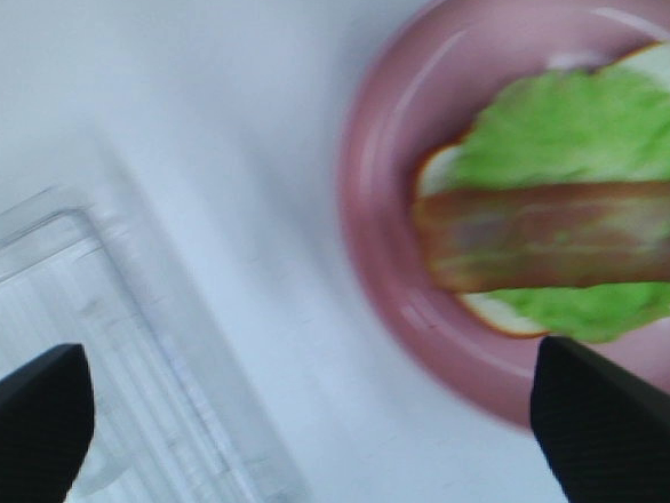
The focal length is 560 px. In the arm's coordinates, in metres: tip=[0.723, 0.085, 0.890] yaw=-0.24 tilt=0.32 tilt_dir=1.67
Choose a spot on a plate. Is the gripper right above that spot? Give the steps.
Plate: pixel (483, 37)
Going straight down, the gripper lands at: (341, 277)
Error right in the picture ≈ 0.062 m
Error up in the picture ≈ 0.112 m
Picture right, in the arm's axes = (cos(yaw), sin(yaw)) = (cos(-0.24), sin(-0.24)) = (0.971, -0.238)
Picture up, in the arm's axes = (-sin(yaw), cos(yaw)) = (0.238, 0.971)
Move = error right * picture right + error up * picture up = 0.062 * (0.971, -0.238) + 0.112 * (0.238, 0.971) = (0.087, 0.094) m
Target = tip + move = (0.723, 0.085) + (0.087, 0.094) = (0.810, 0.179) m
Distance to move = sqrt(0.087^2 + 0.094^2) = 0.128 m
Lined up (within 0.02 m)? 0.128 >= 0.02, so no
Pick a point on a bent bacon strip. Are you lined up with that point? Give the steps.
Bent bacon strip: pixel (580, 234)
Going straight down, the gripper lands at: (341, 277)
Error right in the picture ≈ 0.098 m
Error up in the picture ≈ 0.025 m
Picture right, in the arm's axes = (cos(yaw), sin(yaw)) = (cos(-0.24), sin(-0.24)) = (0.971, -0.238)
Picture up, in the arm's axes = (-sin(yaw), cos(yaw)) = (0.238, 0.971)
Move = error right * picture right + error up * picture up = 0.098 * (0.971, -0.238) + 0.025 * (0.238, 0.971) = (0.101, 0.001) m
Target = tip + move = (0.723, 0.085) + (0.101, 0.001) = (0.824, 0.086) m
Distance to move = sqrt(0.101^2 + 0.001^2) = 0.101 m
Lined up (within 0.02 m)? 0.101 >= 0.02, so no
